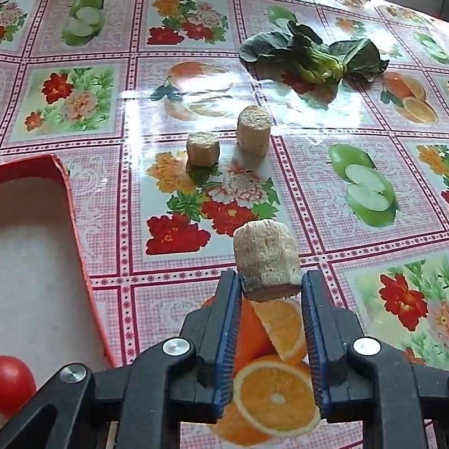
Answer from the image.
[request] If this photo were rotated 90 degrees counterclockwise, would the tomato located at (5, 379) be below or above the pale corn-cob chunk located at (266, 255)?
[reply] Below.
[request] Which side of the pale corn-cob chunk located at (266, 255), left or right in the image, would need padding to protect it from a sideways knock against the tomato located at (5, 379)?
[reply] Left.
